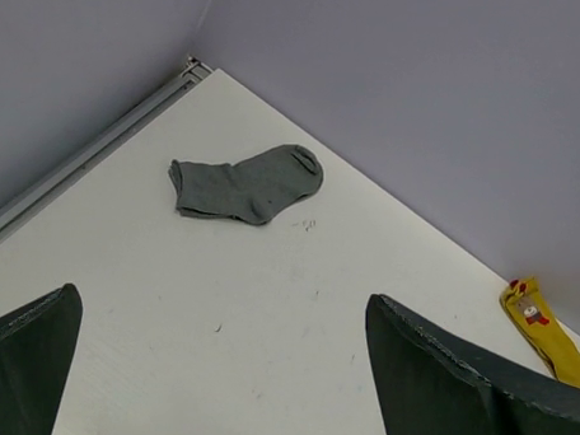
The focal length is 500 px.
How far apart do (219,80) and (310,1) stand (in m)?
0.18

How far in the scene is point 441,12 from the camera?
62.6cm

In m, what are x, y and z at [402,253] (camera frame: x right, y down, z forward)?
(0.160, 0.053, 0.730)

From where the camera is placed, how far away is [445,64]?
660 millimetres

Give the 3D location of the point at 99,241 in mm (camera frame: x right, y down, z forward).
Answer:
(-199, 25, 504)

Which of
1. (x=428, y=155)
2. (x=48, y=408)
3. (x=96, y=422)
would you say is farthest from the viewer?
(x=428, y=155)

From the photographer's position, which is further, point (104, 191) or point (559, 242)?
point (559, 242)

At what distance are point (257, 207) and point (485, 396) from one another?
55.5 cm

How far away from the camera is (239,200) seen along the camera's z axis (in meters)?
0.62

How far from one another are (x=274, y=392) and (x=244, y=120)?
0.40 metres

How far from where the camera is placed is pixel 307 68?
72.9 cm

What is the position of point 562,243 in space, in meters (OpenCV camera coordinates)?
(0.389, 0.039, 0.747)

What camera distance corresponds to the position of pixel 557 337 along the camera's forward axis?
768 mm

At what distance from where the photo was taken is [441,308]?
701 mm

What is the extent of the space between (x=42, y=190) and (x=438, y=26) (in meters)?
0.51

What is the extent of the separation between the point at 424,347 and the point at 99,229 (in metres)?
0.47

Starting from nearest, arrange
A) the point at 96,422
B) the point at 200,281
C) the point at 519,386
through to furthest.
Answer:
the point at 519,386 → the point at 96,422 → the point at 200,281

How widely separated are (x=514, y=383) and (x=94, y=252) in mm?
473

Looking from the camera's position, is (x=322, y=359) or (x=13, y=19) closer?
(x=13, y=19)

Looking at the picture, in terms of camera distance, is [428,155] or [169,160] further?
[428,155]

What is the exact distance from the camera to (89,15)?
0.44 meters

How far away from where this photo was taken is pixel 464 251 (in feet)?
2.65

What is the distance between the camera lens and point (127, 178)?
56.9cm
